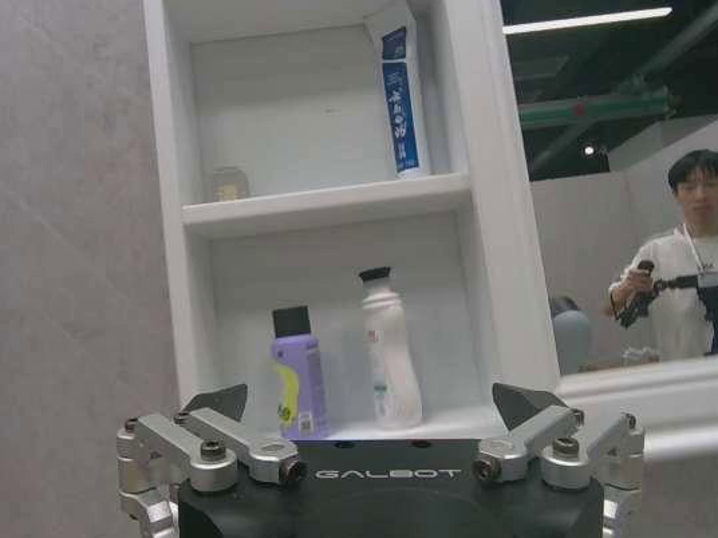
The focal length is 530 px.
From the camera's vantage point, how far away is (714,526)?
1.805 ft

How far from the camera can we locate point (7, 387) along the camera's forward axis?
554 millimetres

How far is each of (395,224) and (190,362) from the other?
0.255 m

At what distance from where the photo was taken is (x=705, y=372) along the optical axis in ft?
1.552

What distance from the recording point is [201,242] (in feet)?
1.724

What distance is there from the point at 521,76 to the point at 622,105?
0.324 ft

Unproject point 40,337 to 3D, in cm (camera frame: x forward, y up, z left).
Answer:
(56.0, -7.5, 34.6)

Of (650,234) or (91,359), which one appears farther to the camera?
(91,359)

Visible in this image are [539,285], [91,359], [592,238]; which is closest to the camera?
[539,285]

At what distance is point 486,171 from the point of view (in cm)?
47.6

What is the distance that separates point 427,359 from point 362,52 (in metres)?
0.341

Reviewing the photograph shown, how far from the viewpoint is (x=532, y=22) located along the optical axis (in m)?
0.535

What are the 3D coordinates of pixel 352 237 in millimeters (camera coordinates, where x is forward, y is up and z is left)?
(572, 34, 7)

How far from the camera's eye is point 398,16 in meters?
0.539

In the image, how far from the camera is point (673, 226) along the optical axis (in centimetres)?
51.6

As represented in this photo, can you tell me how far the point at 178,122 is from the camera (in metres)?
0.501

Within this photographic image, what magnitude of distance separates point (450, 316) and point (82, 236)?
0.412 metres

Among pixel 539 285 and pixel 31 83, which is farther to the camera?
pixel 31 83

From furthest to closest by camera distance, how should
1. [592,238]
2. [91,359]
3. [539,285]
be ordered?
[91,359]
[592,238]
[539,285]

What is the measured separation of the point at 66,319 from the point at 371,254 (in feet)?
1.114

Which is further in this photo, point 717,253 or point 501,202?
point 717,253

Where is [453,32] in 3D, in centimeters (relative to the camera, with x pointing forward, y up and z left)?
(49.0, 21.9, -8.7)

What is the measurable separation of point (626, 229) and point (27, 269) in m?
0.627
